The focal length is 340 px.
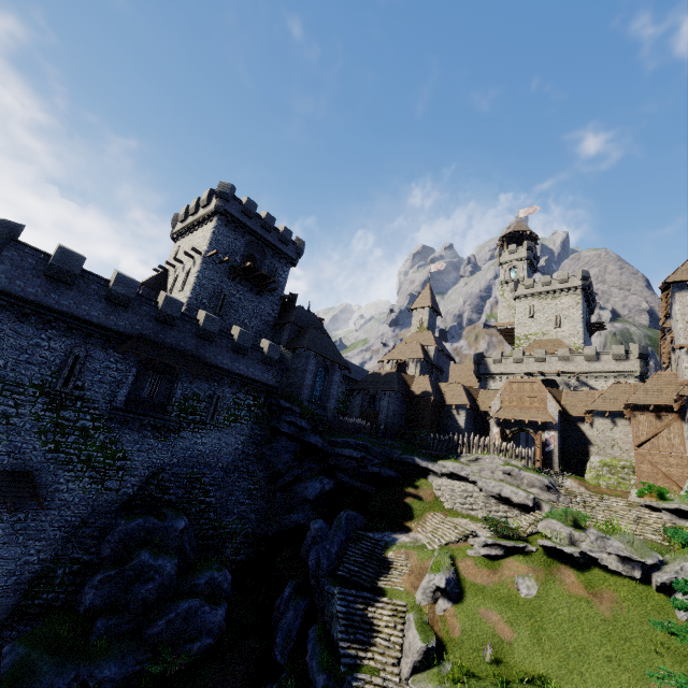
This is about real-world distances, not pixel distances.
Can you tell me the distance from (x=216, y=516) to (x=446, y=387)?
29.7 m

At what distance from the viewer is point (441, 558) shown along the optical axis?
21.2 meters

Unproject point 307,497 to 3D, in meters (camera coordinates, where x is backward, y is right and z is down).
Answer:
(-28.09, -2.94, 12.51)

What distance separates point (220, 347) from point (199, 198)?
20087mm

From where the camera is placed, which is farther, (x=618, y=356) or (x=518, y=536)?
(x=618, y=356)

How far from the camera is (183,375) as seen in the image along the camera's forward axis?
2464 cm

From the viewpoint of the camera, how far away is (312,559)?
917 inches

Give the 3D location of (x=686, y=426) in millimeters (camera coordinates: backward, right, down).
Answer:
(-25766, 25645, 6160)

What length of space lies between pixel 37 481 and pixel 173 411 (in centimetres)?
759

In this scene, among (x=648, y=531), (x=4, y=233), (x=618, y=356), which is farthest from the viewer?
(x=618, y=356)

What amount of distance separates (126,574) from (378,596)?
45.6 feet

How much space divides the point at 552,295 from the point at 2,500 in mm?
67948

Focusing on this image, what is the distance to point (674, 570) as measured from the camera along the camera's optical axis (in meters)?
16.4

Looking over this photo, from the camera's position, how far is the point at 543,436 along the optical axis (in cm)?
3416

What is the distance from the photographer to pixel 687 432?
84.0ft

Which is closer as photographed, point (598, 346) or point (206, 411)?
point (206, 411)

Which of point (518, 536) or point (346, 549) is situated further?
point (346, 549)

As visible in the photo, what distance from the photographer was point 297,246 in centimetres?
4084

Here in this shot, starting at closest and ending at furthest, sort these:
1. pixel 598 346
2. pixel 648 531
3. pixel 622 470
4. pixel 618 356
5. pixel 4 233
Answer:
1. pixel 4 233
2. pixel 648 531
3. pixel 622 470
4. pixel 618 356
5. pixel 598 346

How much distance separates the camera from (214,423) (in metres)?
26.0

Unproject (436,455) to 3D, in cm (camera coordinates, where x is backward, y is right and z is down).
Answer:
(-3303, 893, 1068)

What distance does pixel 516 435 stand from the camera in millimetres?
42969

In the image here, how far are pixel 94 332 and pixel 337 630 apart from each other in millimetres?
21455
